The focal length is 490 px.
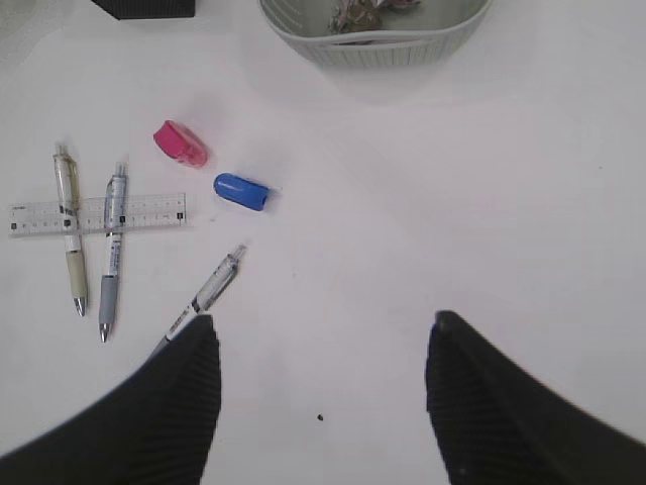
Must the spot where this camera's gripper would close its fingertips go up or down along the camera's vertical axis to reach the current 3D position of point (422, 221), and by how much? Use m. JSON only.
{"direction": "up", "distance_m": 0.027}

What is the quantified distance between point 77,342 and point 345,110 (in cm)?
30.0

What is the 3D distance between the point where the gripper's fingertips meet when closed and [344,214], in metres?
0.27

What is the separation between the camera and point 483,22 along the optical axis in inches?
14.86

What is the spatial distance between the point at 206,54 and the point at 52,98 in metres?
0.14

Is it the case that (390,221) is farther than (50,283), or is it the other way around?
(50,283)

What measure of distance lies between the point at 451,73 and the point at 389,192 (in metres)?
0.10

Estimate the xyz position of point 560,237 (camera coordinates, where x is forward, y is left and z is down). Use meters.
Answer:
(0.365, -0.173, 0.011)

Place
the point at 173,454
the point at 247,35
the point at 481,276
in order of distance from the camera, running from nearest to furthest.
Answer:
the point at 173,454, the point at 481,276, the point at 247,35

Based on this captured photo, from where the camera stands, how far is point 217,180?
37.2cm

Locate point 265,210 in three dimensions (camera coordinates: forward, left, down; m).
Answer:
(0.403, 0.048, -0.011)

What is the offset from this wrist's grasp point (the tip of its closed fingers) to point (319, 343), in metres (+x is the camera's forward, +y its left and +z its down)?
(0.272, 0.003, 0.069)

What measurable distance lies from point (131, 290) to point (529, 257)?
0.32 metres

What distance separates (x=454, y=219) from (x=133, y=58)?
301mm

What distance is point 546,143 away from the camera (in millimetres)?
368

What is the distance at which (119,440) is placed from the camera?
70 mm

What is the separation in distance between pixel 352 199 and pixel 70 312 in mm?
263

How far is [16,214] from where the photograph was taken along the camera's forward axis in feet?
1.42

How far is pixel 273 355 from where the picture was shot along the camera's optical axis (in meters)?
0.40

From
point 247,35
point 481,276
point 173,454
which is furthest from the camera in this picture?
point 247,35

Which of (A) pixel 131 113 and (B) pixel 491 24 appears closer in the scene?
(B) pixel 491 24

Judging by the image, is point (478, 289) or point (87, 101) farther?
point (87, 101)

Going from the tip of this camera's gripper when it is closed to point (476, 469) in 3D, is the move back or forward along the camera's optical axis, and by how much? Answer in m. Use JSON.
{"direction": "back", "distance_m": 0.033}

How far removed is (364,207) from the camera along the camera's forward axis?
0.39m

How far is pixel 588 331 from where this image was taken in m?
0.36

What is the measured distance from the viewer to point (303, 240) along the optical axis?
0.40m

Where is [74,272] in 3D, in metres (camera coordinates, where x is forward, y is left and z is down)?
(0.419, 0.211, 0.041)
